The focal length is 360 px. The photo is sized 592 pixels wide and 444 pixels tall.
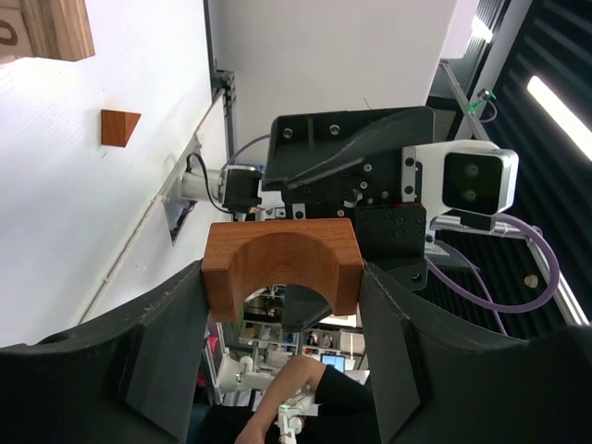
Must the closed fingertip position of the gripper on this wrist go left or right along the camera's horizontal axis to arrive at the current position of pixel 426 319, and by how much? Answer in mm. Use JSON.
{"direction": "right", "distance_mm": 36}

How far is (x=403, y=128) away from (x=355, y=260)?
118 millimetres

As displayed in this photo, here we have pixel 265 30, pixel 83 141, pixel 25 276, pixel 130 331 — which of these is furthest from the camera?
pixel 265 30

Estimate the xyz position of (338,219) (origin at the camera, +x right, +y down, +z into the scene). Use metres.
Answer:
(0.017, -0.001, 0.157)

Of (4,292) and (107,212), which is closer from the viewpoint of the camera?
(4,292)

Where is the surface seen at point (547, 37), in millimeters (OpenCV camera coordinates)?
(2377, -1776, 3446)

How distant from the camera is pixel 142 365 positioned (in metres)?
0.082

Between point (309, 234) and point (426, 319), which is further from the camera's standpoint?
point (309, 234)

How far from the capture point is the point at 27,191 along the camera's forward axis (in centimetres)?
32.7

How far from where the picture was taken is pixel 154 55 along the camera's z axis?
536 millimetres

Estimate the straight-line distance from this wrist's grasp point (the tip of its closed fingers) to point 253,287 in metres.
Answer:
0.020

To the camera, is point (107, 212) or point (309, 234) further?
point (107, 212)

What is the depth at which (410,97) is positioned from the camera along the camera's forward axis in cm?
100.7

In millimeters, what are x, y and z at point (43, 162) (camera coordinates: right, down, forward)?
(-244, -57, 342)

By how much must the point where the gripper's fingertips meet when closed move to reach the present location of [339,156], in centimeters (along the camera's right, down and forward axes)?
(2.8, -5.4, 4.8)

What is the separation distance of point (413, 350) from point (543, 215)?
12.089 feet

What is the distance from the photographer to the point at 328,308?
212mm

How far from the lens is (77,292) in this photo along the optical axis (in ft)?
1.382

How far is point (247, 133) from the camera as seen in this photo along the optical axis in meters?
1.114

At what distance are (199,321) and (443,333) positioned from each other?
0.084m

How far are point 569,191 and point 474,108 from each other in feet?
5.904

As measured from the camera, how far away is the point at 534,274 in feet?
10.019

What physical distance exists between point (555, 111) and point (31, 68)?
3.670 m

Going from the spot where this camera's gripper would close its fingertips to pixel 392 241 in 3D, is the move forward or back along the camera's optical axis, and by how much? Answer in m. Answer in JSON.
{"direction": "forward", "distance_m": 0.115}

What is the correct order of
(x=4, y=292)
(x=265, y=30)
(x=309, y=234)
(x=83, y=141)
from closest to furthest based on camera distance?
(x=309, y=234)
(x=4, y=292)
(x=83, y=141)
(x=265, y=30)

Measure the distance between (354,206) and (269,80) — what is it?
2.781 feet

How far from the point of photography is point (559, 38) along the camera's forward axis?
10.590ft
